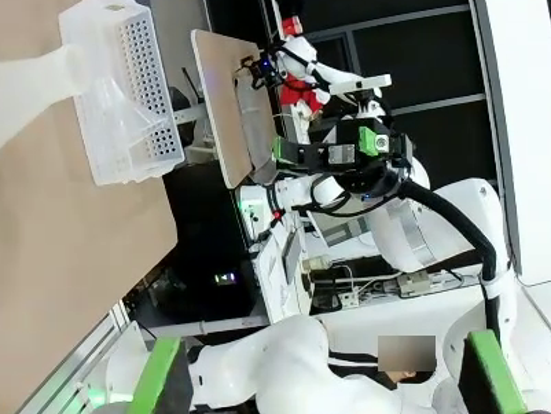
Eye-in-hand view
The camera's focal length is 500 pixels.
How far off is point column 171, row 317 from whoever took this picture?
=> 240.9 centimetres
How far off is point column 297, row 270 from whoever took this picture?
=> 251.9 centimetres
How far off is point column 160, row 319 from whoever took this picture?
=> 238.1 centimetres
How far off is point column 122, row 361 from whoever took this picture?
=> 84.3 centimetres
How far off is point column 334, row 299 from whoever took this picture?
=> 475.1 centimetres
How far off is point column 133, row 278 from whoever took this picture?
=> 76.8 centimetres
